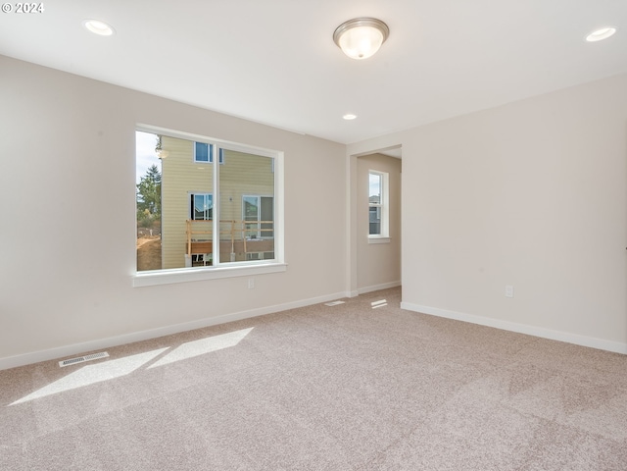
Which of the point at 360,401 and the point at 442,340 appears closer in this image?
the point at 360,401

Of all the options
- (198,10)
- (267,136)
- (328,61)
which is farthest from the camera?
(267,136)

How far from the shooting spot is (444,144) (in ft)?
13.6

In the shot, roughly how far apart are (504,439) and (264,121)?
3.93m

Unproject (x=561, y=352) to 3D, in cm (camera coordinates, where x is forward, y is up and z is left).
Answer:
(295, -106, -225)

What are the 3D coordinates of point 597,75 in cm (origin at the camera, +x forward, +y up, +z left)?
(294, 145, -257)

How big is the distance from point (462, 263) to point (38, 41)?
457cm

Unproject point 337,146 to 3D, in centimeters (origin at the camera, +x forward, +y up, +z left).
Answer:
(527, 144, -39)

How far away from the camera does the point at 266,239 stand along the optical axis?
4.59m

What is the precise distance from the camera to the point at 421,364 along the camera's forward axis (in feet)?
8.86

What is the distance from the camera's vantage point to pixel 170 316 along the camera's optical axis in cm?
352

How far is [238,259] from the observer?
4293mm

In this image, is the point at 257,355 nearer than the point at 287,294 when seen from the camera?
Yes

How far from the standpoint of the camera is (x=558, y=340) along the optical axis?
3273mm

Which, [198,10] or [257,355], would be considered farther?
[257,355]

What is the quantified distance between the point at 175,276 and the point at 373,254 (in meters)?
3.51

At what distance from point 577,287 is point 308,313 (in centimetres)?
296

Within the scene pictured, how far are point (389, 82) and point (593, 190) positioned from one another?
2182 millimetres

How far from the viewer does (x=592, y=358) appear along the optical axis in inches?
110

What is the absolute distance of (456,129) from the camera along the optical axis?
402cm

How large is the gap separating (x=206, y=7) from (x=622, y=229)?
3822 millimetres

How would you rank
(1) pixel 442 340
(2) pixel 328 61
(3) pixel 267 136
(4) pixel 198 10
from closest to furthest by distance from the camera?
(4) pixel 198 10
(2) pixel 328 61
(1) pixel 442 340
(3) pixel 267 136

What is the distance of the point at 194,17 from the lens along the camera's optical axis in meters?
2.12
